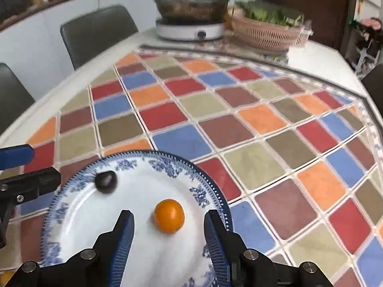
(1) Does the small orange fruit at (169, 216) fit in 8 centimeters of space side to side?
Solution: yep
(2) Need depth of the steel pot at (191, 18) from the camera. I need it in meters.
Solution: ~0.527 meters
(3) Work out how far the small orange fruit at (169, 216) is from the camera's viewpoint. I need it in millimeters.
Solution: ~195 millimeters
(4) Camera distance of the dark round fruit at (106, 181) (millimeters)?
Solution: ~235 millimeters
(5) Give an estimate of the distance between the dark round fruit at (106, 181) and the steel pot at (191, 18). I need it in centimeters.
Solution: ~56.4 centimeters
